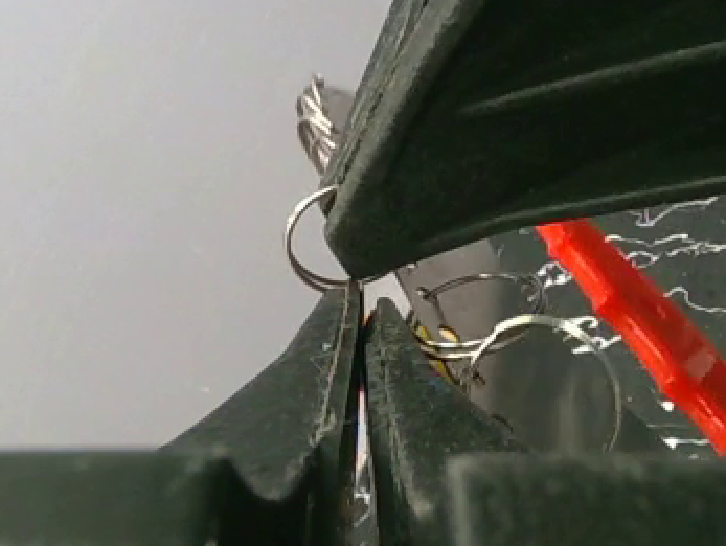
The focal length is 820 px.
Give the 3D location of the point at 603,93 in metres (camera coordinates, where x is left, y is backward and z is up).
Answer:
(-0.033, -0.112, 0.025)

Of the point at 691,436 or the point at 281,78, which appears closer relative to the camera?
the point at 691,436

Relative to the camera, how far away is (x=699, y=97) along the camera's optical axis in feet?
0.360

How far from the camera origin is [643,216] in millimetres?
501

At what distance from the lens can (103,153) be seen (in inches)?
23.03

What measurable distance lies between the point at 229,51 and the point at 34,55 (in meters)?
0.144

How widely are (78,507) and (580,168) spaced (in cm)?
10.3

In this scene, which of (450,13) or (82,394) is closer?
(450,13)

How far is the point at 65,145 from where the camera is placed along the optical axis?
1.879 ft

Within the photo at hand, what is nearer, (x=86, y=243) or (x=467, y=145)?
(x=467, y=145)

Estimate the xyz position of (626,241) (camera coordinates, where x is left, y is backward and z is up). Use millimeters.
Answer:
(-162, -503, 20)

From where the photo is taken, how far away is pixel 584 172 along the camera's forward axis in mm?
123

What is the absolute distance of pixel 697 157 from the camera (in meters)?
0.117

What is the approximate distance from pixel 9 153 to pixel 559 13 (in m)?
0.525

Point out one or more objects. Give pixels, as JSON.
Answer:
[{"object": "keyring", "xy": [549, 381]}]

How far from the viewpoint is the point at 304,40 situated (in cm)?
66.5

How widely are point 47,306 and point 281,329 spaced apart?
6.85 inches

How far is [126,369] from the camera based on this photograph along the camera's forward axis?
587mm
